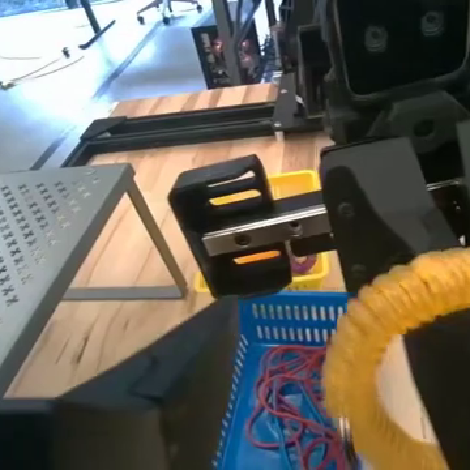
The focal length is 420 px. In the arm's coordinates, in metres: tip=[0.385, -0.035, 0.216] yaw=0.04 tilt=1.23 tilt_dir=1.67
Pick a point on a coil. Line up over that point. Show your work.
Coil: pixel (439, 286)
Where the gripper would land: (347, 439)
Error right in the image ≈ 0.022 m
Error up in the image ≈ -0.019 m (measured parallel to the ground, though from here the point appears above the landing spot)
Image right, in the arm's axes = (cos(yaw), sin(yaw)) = (cos(0.04), sin(0.04)) = (0.999, 0.040)
Image up, in the arm's axes = (-sin(yaw), cos(yaw)) = (-0.040, 0.999)
Move = error right × image right + error up × image up = 0.022 × (0.999, 0.040) + (-0.019) × (-0.040, 0.999) = (0.023, -0.018) m
Goal = tip + move = (0.385, -0.035) + (0.023, -0.018) = (0.408, -0.053) m
Length of the move = √(0.023² + (-0.018)²) = 0.029 m
Lined up to begin with (within 0.02 m)? 0.029 ≥ 0.02, so no
